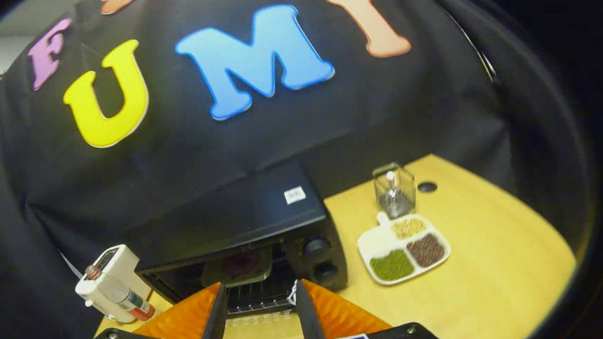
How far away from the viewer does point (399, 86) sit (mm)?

About 571 millimeters

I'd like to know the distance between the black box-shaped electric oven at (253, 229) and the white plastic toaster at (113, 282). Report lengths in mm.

About 372 millimeters

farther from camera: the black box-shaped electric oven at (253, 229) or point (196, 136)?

Point (196, 136)

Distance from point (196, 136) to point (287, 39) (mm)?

About 370 millimeters

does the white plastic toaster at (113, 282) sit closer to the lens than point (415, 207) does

Yes

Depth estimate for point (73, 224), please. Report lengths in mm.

About 419 millimeters

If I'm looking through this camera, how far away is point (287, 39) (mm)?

About 476 millimeters

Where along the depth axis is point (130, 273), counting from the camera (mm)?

About 379 millimeters

